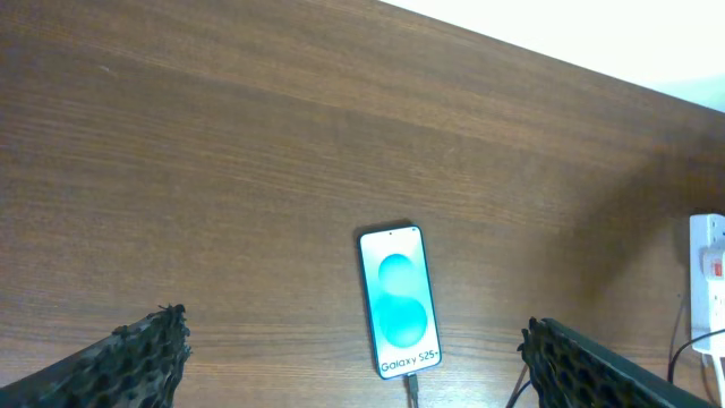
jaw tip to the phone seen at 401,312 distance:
32.3 centimeters.
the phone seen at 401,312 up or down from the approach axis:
Down.
